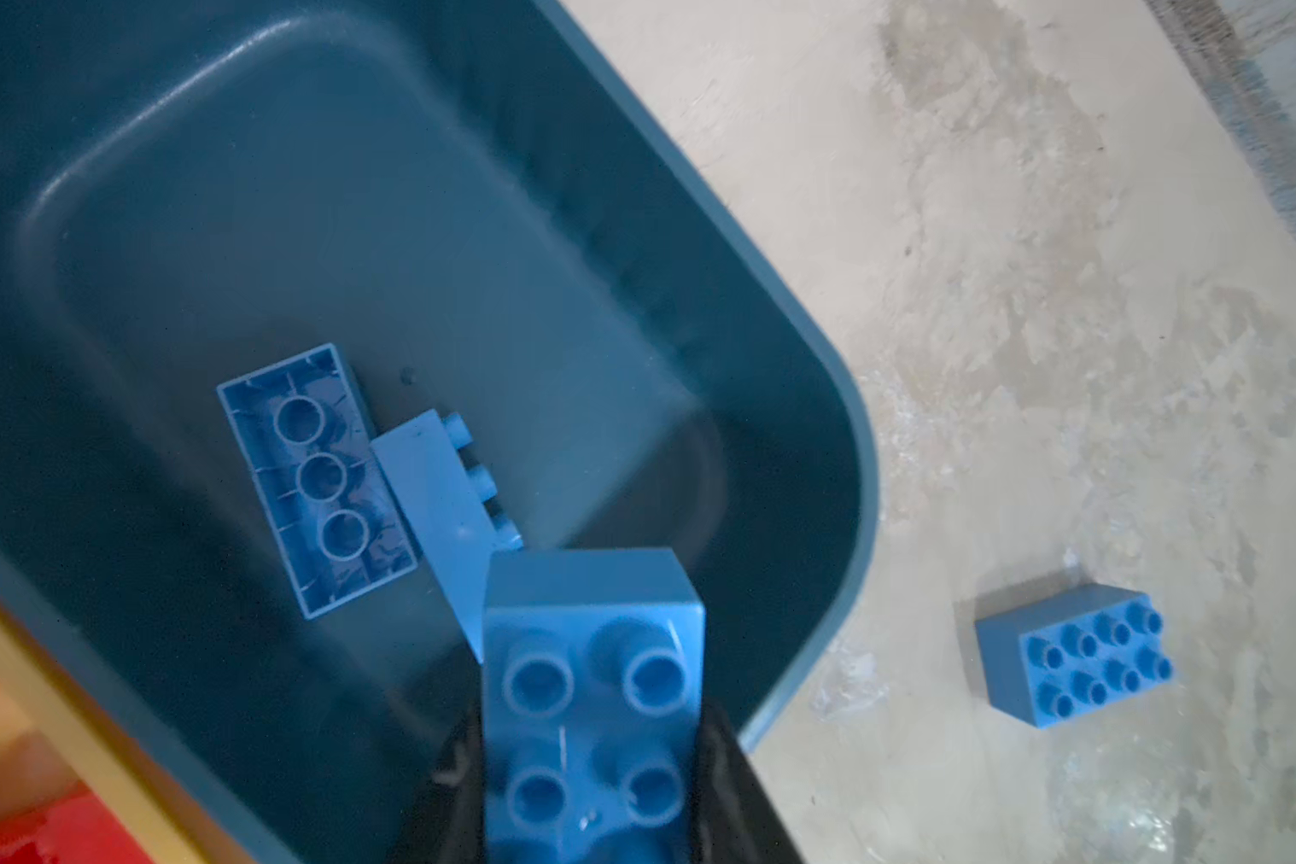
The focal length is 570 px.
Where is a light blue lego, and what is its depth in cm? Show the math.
Pixel: (295, 414)
Endpoints: (276, 363), (364, 592)
Size in pixels = √((364 − 276)² + (592 − 363)²) = 245 px
Physical size ≈ 6.5 cm
Depth = focal length × physical size ÷ size in pixels = 570 × 6.5 ÷ 245 = 15.1 cm
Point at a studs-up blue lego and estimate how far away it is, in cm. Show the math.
Pixel: (592, 670)
Endpoints: (484, 738), (694, 738)
Size in pixels = 694 − 484 = 210 px
Physical size ≈ 2.9 cm
Depth = focal length × physical size ÷ size in pixels = 570 × 2.9 ÷ 210 = 7.9 cm
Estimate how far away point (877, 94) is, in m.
0.23
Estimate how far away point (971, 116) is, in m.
0.25
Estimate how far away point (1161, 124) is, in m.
0.27
